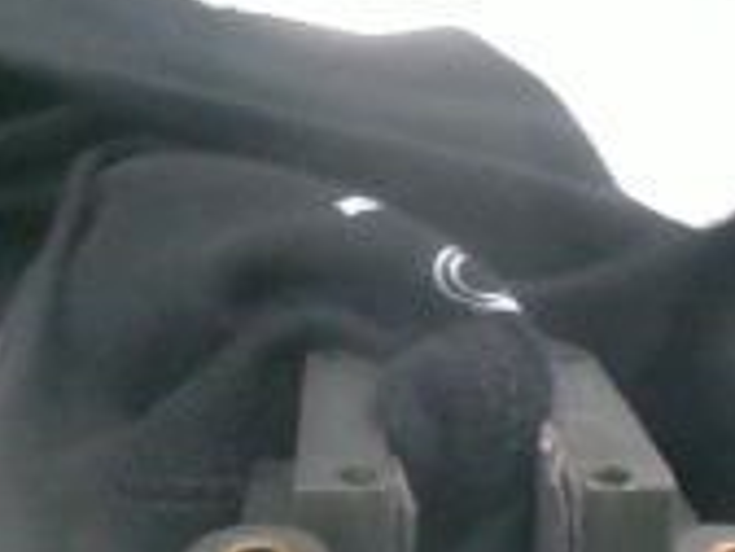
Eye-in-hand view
Depth estimate for the cloth at (352, 304), please. 11.5 centimeters.
what is distance of the spot at pixel (159, 37) to the camera 20.5 centimeters.
Depth ordering question: the spot at pixel (614, 541) in front of the spot at pixel (234, 322) relative to the camera? Reply YES or NO. YES.
